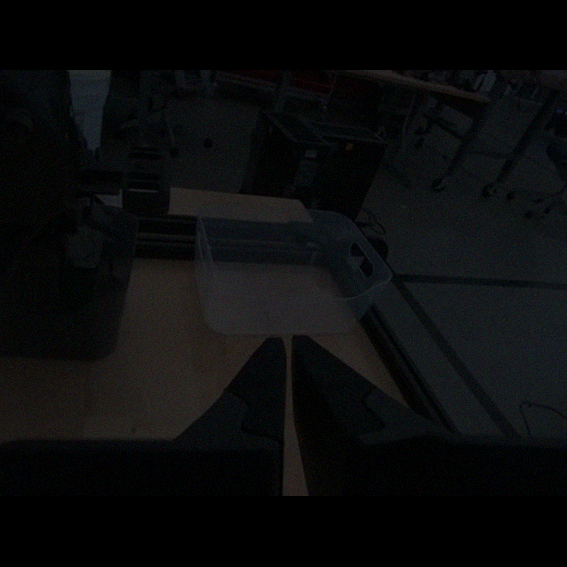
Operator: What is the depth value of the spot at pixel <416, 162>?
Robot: I'd say 4.1 metres.
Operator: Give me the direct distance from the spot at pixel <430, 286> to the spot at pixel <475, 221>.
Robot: That's roughly 1.3 metres.
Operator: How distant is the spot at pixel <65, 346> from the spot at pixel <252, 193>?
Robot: Roughly 2.2 metres.
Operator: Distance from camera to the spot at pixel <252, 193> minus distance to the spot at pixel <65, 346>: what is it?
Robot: Around 2.1 metres deeper.
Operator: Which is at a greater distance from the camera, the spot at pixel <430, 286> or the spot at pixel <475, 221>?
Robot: The spot at pixel <475, 221>, by depth.
